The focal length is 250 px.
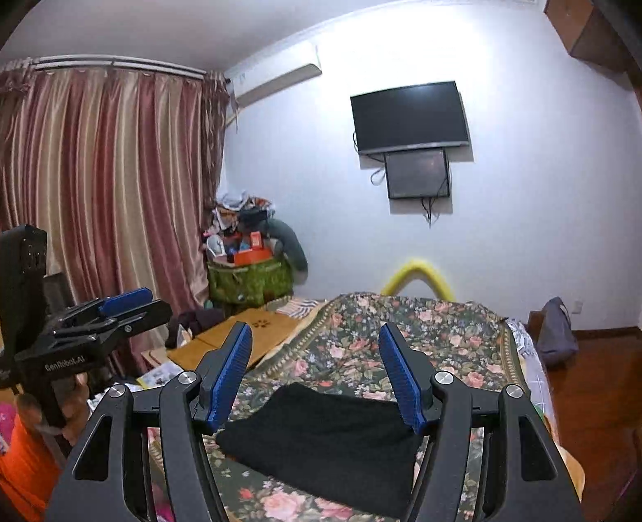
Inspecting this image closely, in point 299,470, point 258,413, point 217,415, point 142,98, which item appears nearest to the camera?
point 217,415

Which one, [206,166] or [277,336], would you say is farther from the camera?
[206,166]

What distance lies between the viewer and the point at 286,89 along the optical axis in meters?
1.758

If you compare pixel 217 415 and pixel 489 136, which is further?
pixel 489 136

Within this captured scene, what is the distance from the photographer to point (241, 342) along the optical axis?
10.4 centimetres

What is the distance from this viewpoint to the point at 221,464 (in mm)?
289

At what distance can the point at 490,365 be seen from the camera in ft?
1.778

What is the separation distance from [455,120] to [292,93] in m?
1.283

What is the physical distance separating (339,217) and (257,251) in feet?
2.078

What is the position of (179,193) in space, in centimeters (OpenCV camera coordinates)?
(-114.4, -55.1, 178.8)

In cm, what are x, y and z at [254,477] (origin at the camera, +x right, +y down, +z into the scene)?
(-9.6, 31.9, 26.4)

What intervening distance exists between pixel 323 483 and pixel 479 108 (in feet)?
6.038

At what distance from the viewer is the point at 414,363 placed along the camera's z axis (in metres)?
0.090

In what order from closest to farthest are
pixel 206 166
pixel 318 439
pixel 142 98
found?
pixel 318 439 < pixel 142 98 < pixel 206 166

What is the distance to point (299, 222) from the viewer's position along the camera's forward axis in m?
1.998

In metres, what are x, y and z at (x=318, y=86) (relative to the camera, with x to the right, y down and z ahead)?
(-0.010, -1.339, 1.627)

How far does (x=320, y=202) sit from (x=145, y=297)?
5.702ft

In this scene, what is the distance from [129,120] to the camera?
1277mm

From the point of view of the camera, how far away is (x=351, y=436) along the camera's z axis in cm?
34.1

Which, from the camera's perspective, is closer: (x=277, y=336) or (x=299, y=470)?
(x=299, y=470)

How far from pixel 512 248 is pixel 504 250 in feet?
0.191

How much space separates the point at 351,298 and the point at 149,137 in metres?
1.896

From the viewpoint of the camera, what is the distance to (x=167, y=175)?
1.667 meters
